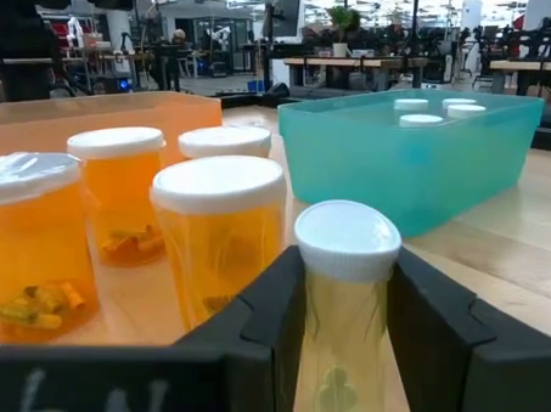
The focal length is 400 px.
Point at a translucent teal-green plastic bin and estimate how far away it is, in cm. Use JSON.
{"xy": [421, 173], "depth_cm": 22.3}
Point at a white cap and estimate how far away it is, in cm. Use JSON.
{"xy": [348, 236], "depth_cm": 9.5}
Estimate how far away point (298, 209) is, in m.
0.285
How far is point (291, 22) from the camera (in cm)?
460.4
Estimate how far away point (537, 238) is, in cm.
23.6
